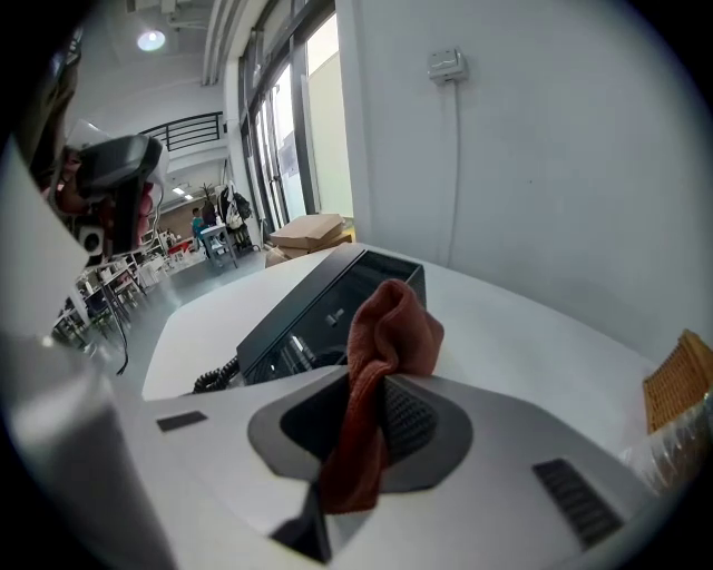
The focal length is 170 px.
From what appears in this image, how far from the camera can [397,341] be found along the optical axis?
0.097 meters

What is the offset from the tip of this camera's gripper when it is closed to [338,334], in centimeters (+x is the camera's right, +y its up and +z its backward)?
(-1.1, 1.2, -2.2)

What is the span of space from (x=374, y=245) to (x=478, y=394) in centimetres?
58.8

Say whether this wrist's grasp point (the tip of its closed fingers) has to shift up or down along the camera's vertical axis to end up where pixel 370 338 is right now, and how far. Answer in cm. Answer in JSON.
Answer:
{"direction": "up", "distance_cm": 1.9}

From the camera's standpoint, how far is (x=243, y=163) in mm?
2426

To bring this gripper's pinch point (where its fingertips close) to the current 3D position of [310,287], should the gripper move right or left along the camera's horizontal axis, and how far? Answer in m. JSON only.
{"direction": "left", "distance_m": 0.048}

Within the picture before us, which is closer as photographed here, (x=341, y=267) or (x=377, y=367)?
(x=377, y=367)

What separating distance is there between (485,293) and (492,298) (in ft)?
0.061

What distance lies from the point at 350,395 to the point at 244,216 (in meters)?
3.527

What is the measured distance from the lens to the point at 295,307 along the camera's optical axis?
0.165m

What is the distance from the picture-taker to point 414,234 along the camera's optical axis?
484mm

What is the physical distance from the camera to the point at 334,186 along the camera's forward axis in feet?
3.691

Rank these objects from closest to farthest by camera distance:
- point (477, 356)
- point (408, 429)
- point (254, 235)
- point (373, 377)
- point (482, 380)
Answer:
point (408, 429), point (373, 377), point (482, 380), point (477, 356), point (254, 235)

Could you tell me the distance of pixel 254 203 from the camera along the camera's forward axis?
278.1 cm

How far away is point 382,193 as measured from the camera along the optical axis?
1.641 ft

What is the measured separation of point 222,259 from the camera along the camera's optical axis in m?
2.501

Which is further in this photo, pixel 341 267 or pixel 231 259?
pixel 231 259

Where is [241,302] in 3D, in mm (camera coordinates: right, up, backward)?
(-250, -40, -308)

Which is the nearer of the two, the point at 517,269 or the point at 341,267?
the point at 341,267

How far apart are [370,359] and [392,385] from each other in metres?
0.020

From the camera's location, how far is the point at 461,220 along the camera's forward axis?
369 millimetres

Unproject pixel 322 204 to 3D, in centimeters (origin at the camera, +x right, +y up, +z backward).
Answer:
(-32.4, 67.0, -133.2)

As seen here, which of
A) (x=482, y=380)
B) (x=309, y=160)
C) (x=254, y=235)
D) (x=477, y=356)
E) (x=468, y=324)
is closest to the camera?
(x=482, y=380)

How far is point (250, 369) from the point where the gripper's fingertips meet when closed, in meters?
0.109

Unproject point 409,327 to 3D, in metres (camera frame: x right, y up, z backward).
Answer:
(0.029, -0.027, -0.097)

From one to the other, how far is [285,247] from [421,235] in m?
0.505

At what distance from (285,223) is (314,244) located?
168.8 cm
